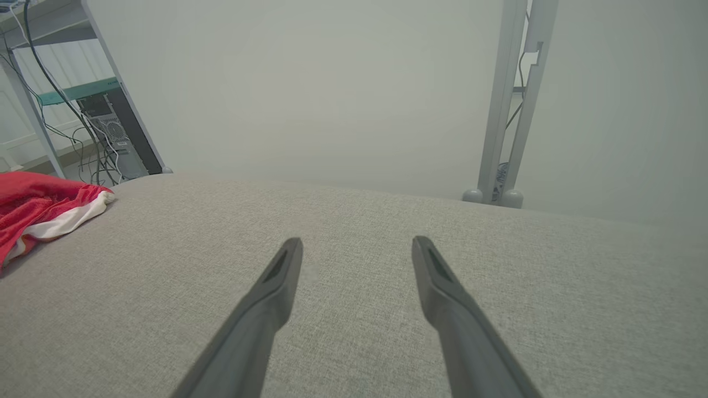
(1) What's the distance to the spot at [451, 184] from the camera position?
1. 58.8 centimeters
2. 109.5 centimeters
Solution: 1
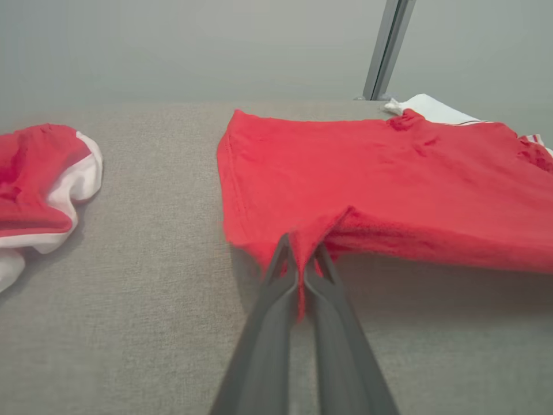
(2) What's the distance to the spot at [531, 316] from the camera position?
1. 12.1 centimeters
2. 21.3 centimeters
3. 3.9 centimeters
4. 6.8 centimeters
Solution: 2
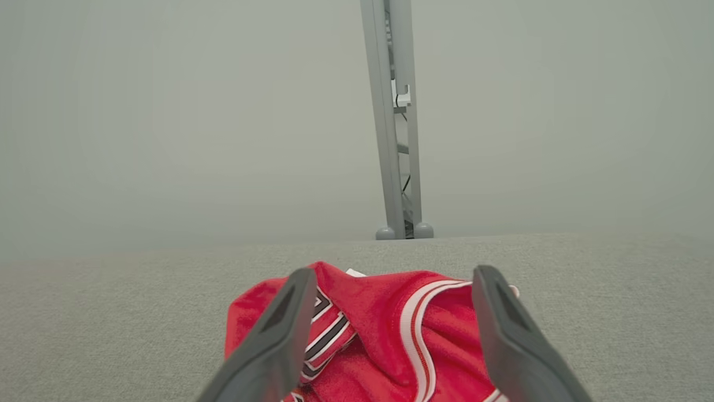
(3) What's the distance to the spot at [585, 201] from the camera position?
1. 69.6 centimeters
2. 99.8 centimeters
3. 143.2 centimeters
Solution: 1
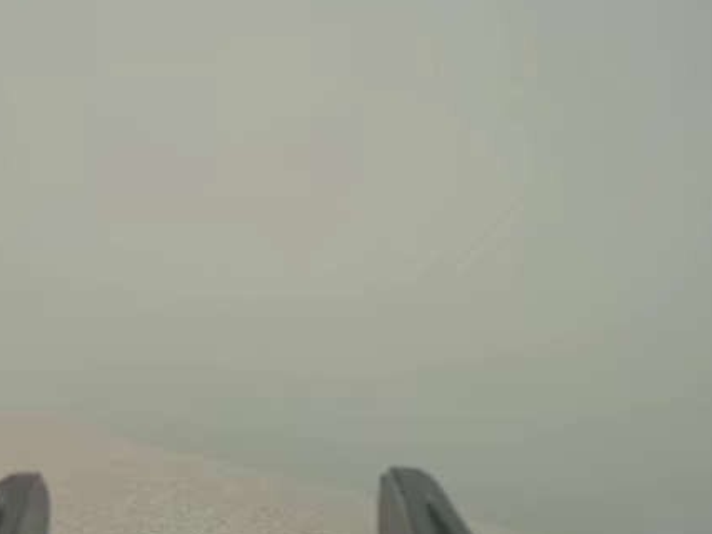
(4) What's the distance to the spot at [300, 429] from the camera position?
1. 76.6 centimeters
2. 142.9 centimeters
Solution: 1
